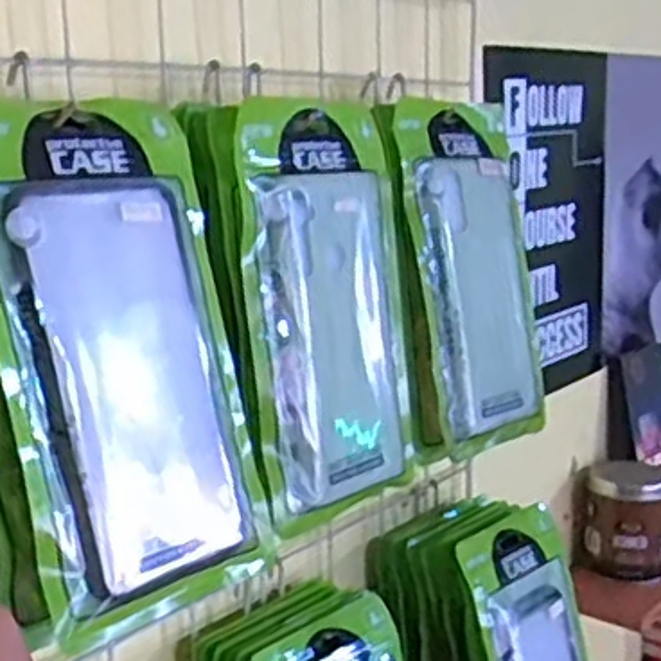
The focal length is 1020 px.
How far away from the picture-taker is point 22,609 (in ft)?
1.27

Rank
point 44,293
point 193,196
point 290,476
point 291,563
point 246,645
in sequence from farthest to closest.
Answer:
point 291,563 → point 246,645 → point 290,476 → point 193,196 → point 44,293

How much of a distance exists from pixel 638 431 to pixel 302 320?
1.986 feet

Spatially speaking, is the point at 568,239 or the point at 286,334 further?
the point at 568,239

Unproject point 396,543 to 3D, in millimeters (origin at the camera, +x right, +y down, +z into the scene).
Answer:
(44, 143, 680)

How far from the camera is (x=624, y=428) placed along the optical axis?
0.98 meters

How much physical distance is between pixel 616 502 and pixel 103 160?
2.166ft

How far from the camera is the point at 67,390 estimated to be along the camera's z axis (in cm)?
38.8

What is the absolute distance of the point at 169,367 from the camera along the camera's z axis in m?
0.42

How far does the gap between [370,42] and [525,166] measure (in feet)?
0.72

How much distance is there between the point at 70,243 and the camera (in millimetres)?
396

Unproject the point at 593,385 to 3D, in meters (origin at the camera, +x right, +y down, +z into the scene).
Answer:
(0.254, 0.053, 0.971)

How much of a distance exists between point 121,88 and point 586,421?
0.64 metres

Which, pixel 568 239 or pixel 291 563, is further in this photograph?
pixel 568 239

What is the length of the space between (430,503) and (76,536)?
40.5 centimetres

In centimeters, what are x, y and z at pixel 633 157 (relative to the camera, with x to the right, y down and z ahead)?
(27.6, -15.8, 92.1)

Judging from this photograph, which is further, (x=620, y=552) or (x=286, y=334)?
(x=620, y=552)

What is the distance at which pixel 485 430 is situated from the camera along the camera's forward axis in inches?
24.13

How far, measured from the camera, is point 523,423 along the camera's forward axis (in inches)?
25.47

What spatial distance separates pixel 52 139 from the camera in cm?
40.1

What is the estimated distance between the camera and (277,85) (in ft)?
1.95

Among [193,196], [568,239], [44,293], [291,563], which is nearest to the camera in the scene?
[44,293]

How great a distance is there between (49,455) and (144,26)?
0.23 meters
